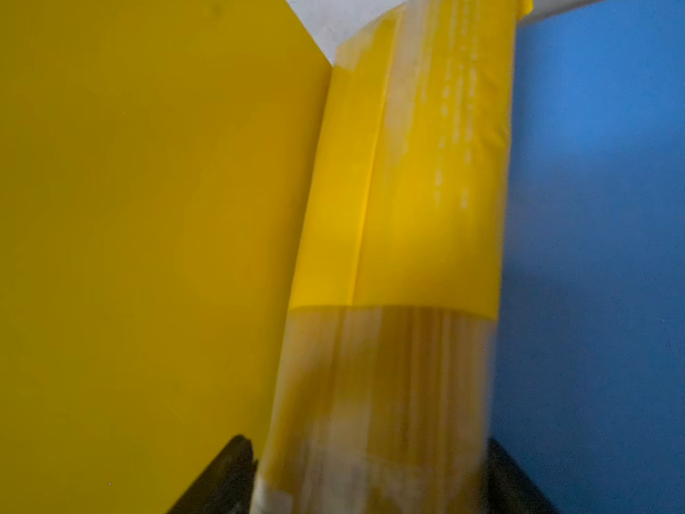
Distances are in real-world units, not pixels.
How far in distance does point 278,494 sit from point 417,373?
4.9 centimetres

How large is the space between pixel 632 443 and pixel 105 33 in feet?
0.519

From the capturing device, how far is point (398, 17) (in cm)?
14.0

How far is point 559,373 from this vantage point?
0.306 ft

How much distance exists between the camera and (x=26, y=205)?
0.260ft

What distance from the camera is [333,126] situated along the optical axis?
0.140 m

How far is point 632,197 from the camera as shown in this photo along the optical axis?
94 mm

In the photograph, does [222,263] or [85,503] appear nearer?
[85,503]

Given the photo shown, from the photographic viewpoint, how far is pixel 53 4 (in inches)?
3.26

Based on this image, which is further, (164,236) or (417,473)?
(164,236)

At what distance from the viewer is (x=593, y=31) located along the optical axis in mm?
116

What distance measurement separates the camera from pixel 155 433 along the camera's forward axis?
0.331 feet

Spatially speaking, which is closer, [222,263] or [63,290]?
[63,290]

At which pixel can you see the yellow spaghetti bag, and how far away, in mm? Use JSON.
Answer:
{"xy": [400, 180], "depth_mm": 110}

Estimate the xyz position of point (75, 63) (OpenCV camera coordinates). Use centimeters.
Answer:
(-6.2, -4.2, 8.6)

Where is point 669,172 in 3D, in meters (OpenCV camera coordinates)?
(0.090, -0.022, 0.090)

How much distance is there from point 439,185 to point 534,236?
35 millimetres
